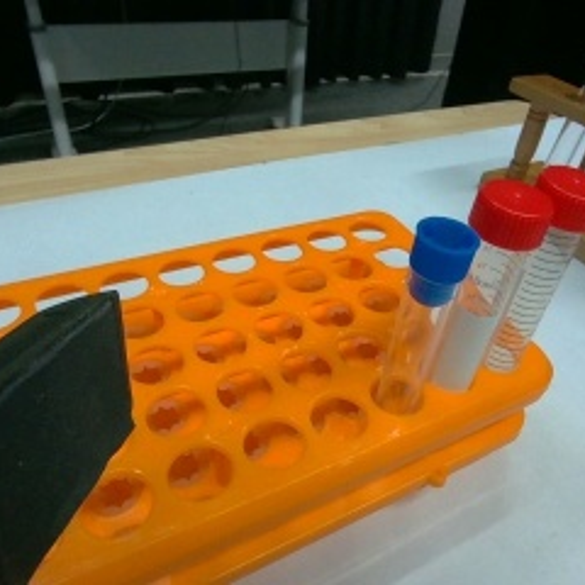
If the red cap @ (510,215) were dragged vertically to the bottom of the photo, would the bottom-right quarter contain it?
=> yes
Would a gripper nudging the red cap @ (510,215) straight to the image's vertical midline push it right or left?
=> left
